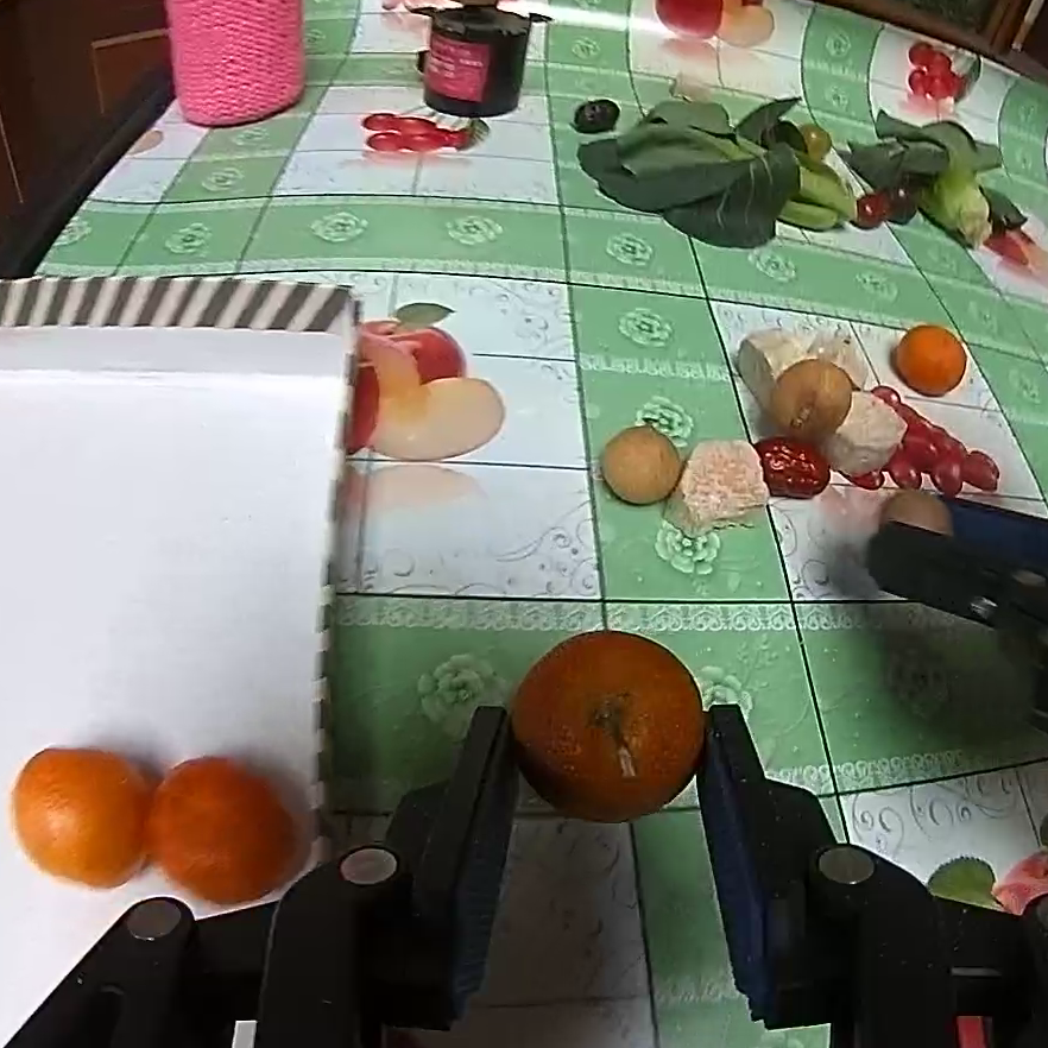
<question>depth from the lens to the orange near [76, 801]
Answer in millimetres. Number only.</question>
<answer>112</answer>
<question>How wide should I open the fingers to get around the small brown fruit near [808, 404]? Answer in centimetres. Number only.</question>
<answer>2.6</answer>
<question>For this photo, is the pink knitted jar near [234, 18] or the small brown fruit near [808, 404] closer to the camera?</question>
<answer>small brown fruit</answer>
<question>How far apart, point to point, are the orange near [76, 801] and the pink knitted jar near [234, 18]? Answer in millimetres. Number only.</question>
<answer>363</answer>
